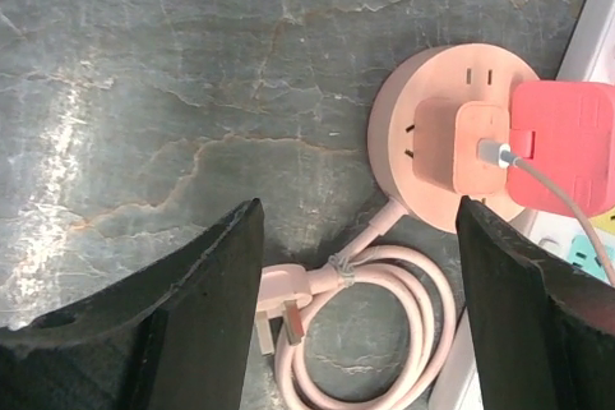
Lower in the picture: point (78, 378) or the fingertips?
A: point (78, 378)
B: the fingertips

A

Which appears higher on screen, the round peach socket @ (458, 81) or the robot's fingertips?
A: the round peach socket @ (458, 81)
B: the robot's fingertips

A

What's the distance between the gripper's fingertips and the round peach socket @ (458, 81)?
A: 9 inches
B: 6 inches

B

